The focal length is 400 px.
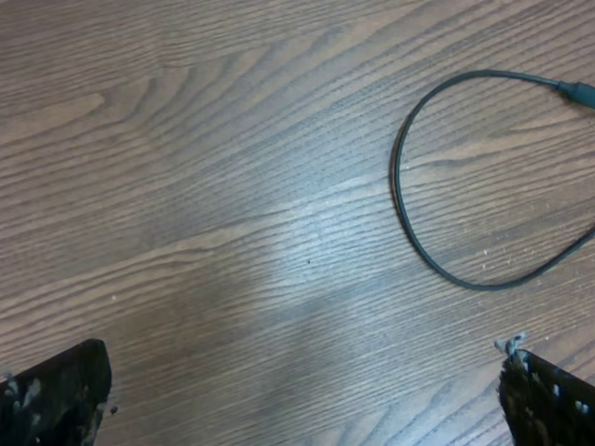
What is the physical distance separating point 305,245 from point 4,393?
23.4cm

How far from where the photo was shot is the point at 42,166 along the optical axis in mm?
290

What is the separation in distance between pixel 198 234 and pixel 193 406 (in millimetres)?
119

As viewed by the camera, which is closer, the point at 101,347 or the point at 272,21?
the point at 101,347

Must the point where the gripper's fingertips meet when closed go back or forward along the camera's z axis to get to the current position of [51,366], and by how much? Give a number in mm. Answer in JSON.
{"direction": "back", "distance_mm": 17}

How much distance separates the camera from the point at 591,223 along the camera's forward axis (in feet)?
1.016

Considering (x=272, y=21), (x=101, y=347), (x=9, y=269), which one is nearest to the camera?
(x=101, y=347)

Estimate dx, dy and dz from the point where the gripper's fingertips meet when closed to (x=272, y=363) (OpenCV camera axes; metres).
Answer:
(-0.020, 0.065, 0.189)

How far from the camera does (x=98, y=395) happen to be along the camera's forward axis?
3.62 inches

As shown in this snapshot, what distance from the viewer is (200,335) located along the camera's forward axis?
0.929ft

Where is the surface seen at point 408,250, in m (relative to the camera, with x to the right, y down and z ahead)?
(0.083, 0.021, 0.298)

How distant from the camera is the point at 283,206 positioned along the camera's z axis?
296mm

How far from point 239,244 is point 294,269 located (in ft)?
0.141

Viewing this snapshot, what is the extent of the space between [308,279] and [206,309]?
7.5cm

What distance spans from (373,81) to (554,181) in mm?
165

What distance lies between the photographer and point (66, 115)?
0.967ft

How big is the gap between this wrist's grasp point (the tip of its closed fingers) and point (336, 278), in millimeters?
200

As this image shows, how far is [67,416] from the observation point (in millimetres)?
82

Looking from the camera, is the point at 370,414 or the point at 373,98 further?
the point at 373,98

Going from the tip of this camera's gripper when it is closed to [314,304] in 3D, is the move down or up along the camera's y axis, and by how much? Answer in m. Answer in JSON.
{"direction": "down", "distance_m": 0.024}

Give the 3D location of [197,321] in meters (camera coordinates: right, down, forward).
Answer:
(-0.070, 0.069, 0.284)

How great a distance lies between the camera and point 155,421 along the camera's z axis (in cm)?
27.5

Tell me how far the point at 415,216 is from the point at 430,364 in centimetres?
11.0

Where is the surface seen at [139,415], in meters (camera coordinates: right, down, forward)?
(-0.107, 0.131, 0.275)

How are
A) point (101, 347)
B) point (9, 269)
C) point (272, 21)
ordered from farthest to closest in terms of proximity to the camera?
point (272, 21), point (9, 269), point (101, 347)

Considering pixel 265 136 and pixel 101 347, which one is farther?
pixel 265 136

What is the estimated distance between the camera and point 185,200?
0.293 metres
